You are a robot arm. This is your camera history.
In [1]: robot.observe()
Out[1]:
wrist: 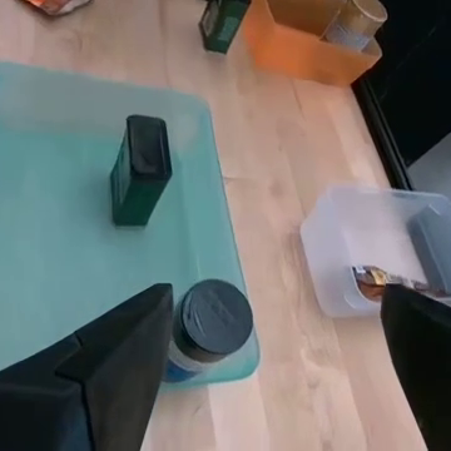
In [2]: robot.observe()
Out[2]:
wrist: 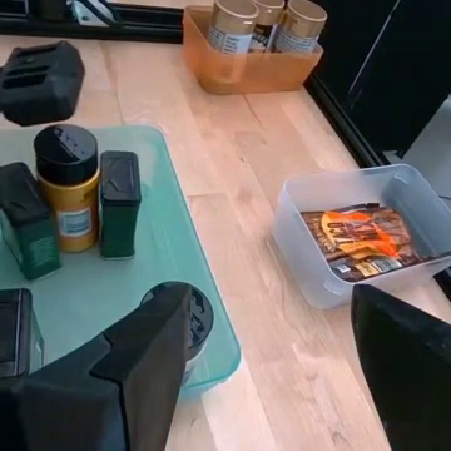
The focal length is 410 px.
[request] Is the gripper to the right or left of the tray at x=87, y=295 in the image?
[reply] right
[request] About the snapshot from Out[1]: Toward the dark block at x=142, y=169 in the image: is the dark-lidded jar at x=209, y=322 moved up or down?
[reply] up
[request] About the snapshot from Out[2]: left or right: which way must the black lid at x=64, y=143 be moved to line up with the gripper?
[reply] right
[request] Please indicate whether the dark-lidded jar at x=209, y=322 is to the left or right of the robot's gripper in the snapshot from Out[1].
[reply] left
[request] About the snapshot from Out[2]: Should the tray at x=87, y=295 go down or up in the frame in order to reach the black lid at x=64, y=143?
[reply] up
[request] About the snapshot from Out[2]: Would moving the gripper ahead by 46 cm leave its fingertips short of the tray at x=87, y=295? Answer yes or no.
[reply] No.
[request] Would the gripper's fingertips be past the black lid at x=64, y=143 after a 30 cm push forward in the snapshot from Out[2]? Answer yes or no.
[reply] Yes.
